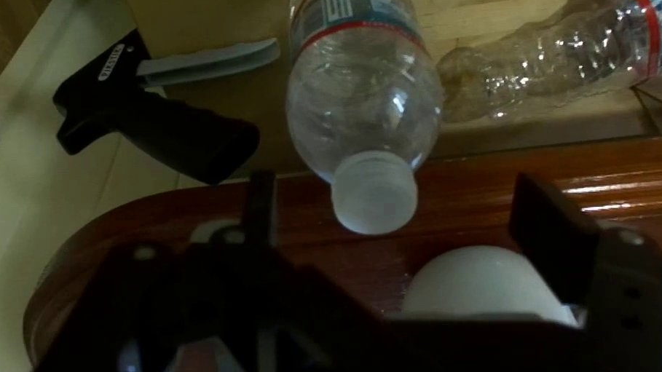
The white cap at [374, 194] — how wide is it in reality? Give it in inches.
1 inch
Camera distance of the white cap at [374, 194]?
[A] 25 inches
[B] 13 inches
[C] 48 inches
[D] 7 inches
[D]
